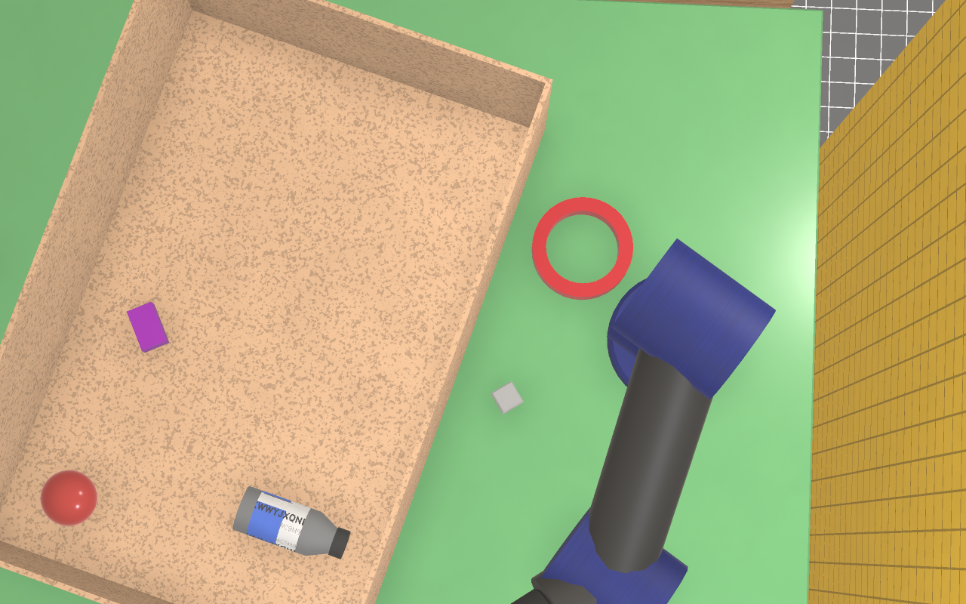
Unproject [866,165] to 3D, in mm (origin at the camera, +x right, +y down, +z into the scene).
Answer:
(483, -172, 2483)

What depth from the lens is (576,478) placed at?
2035 mm

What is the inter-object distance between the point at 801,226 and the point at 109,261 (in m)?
0.725

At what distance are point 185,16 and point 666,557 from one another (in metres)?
0.750

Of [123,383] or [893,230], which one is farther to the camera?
[893,230]

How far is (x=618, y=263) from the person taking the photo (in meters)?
2.038

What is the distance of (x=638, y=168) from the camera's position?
6.808ft

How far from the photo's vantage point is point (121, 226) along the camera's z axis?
2064 millimetres

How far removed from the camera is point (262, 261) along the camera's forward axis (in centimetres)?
205.9

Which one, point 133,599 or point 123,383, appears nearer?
point 133,599

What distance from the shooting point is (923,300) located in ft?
6.950

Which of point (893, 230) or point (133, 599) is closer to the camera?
point (133, 599)

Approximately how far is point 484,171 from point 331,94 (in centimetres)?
18.1

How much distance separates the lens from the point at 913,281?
2.172 meters

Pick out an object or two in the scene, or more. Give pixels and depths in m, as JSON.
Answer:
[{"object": "ball", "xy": [69, 497], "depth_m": 1.973}, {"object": "block", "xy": [148, 327], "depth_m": 2.030}]

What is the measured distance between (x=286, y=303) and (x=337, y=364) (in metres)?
0.084

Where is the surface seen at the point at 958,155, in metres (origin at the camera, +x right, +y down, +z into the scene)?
(0.479, -0.147, 1.989)

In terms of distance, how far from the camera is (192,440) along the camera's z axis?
2.036m
